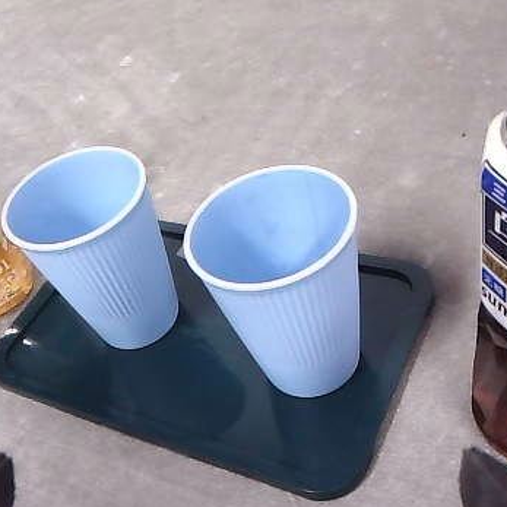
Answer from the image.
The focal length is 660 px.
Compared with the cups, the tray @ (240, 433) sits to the right in the photo.
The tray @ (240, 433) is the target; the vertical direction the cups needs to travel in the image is down.
